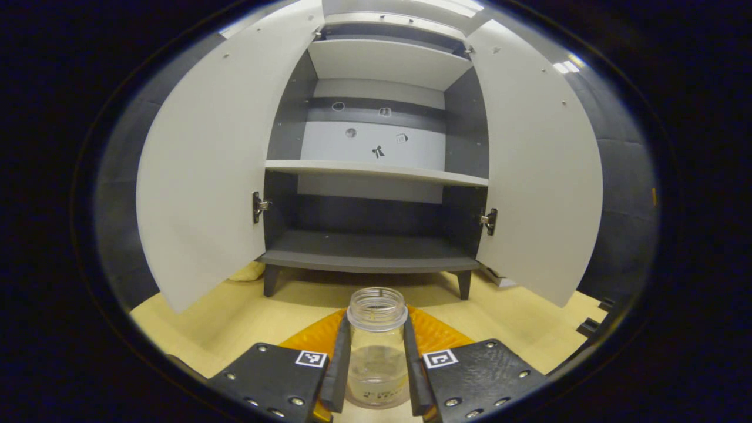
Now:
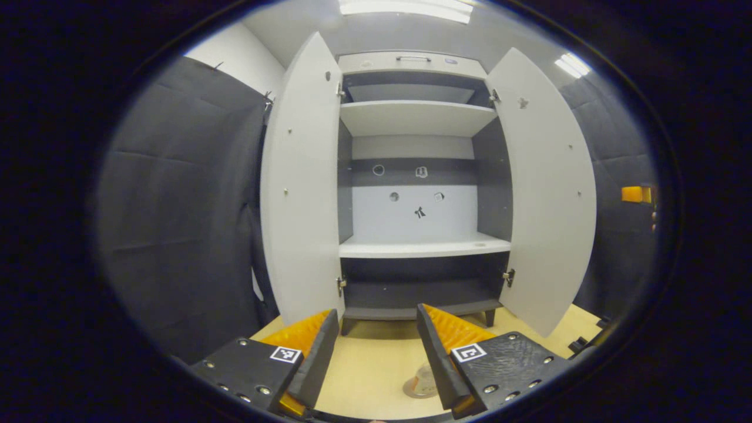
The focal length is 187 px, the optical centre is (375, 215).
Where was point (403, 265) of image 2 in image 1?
[354, 213]
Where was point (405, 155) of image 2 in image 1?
[370, 96]
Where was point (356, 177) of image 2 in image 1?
[312, 112]
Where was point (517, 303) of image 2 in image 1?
[505, 255]
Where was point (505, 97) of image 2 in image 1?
[480, 49]
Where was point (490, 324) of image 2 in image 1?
[464, 297]
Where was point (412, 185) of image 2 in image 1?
[372, 123]
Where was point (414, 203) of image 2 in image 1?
[373, 141]
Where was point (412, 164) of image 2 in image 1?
[376, 105]
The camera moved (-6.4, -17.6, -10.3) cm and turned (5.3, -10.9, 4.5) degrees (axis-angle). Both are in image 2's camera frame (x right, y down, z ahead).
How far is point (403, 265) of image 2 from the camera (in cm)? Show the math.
Match in image 1: (354, 213)
Lens distortion: too large to triangulate
Depth ≈ 71.4 cm
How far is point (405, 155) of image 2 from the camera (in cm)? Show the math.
Match in image 1: (370, 96)
Lens distortion: too large to triangulate
Depth ≈ 71.6 cm
